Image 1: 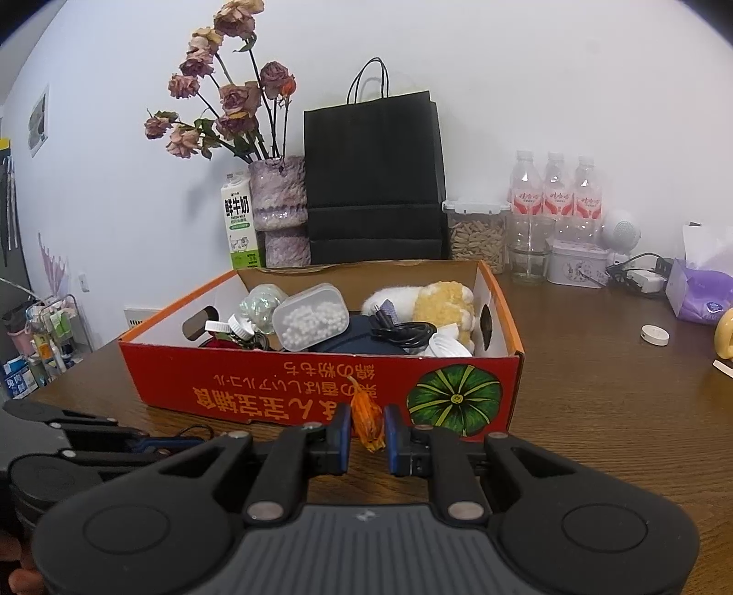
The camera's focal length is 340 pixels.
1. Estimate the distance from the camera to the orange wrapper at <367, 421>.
13.6 cm
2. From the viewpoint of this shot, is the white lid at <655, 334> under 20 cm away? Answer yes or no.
No
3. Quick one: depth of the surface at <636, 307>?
39.9 cm
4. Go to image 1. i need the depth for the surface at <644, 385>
24.2 cm
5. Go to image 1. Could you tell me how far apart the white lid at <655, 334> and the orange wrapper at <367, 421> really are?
39.1 cm
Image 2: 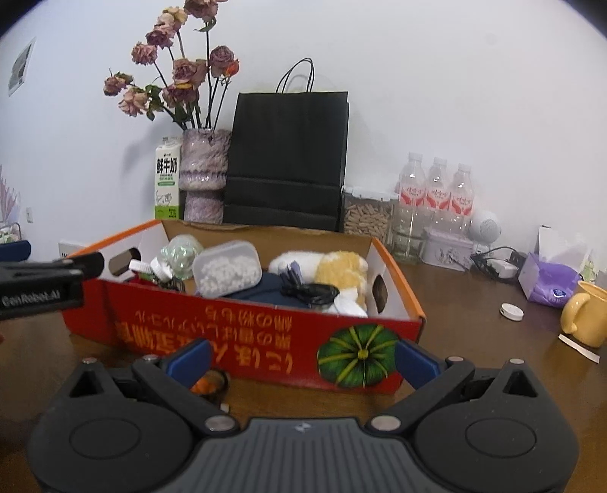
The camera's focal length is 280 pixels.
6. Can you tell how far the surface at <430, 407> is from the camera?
6.1 cm
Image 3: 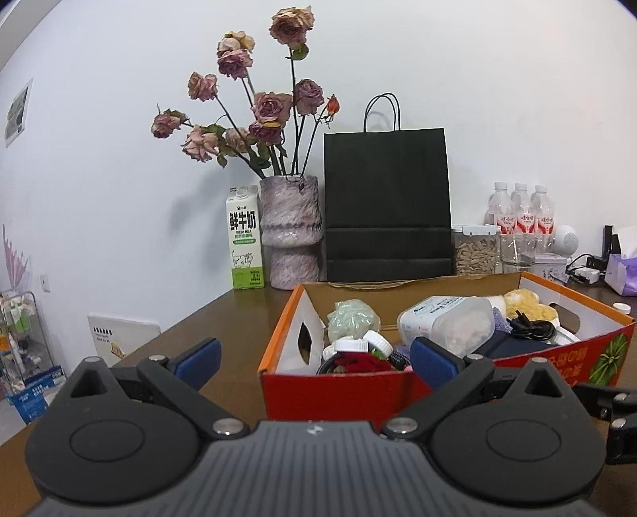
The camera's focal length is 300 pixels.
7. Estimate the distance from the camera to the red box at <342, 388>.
16.2 cm
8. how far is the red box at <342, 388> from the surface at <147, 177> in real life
89.6 cm
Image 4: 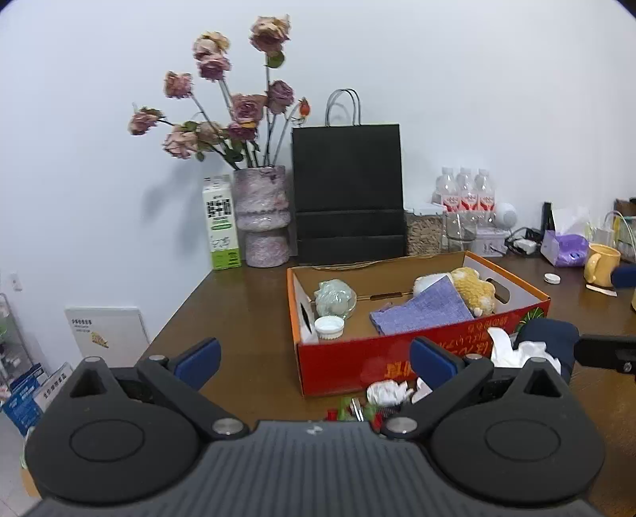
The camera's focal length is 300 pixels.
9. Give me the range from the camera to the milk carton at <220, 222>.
70.6 cm
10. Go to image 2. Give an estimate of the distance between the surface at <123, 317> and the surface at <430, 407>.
22.4 cm
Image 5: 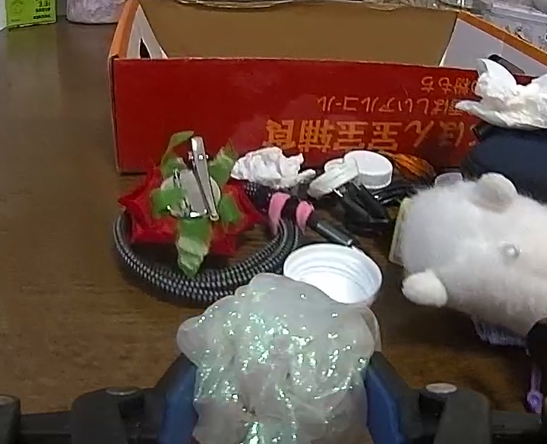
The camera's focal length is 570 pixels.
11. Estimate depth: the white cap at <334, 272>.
23.8 cm
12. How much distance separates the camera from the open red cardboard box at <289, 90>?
32.1 cm
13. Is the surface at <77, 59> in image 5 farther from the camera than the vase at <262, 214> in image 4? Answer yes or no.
No
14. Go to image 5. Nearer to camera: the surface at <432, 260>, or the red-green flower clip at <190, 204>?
The surface at <432, 260>
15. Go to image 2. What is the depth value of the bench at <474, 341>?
27.9 cm
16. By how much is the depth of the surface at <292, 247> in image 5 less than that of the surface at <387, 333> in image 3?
11.6 cm
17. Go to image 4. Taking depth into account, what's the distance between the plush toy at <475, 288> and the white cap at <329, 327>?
22.9 cm
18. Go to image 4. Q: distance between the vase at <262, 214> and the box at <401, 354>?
49.0 cm
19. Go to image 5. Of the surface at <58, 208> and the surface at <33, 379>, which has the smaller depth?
The surface at <33, 379>
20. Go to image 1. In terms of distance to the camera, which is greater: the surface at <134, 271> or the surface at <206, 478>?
The surface at <134, 271>
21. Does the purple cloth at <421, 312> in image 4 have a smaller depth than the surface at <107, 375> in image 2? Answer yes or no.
No
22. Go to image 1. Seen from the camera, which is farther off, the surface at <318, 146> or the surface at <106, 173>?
The surface at <106, 173>
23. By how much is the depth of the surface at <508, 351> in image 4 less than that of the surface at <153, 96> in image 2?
31.0 cm
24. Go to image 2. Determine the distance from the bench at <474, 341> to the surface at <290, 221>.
43.3 cm
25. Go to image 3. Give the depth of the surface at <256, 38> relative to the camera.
64.9 cm
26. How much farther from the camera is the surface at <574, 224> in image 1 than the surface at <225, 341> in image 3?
13.3 cm
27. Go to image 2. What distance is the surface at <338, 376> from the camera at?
19.7 cm
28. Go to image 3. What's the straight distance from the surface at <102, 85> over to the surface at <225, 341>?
112.7 cm
